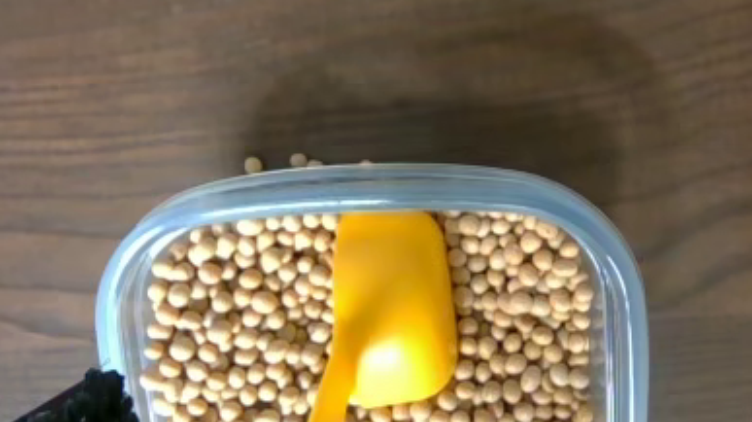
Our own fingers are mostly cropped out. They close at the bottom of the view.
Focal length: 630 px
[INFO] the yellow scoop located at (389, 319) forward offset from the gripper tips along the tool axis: 3.0 inches
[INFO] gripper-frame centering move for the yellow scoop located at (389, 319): left: 0.4 inches / down: 1.5 inches
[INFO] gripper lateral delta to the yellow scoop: left: 0.4 inches
